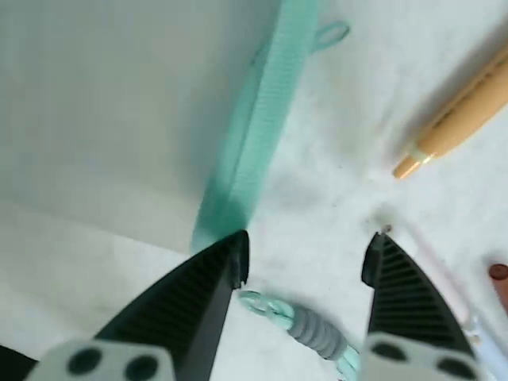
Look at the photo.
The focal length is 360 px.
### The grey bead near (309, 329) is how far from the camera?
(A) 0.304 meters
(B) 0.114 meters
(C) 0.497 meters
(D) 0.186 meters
(D) 0.186 meters

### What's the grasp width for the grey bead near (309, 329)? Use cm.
1.7 centimeters

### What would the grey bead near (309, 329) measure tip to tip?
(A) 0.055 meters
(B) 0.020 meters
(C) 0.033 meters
(C) 0.033 meters

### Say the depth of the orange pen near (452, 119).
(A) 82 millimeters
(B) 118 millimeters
(B) 118 millimeters

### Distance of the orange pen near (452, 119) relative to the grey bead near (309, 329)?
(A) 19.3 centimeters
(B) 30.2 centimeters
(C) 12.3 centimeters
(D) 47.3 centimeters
(C) 12.3 centimeters

